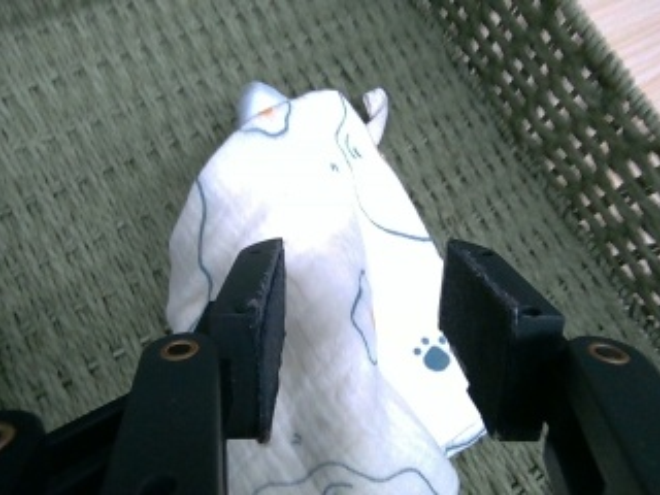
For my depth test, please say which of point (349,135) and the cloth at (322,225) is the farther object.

Point (349,135)

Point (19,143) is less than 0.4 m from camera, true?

Yes

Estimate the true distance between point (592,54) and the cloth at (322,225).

0.126 m

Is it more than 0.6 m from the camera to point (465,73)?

No

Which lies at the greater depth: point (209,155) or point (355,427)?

Point (209,155)

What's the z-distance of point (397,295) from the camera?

0.182 m

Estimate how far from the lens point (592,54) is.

0.172 m

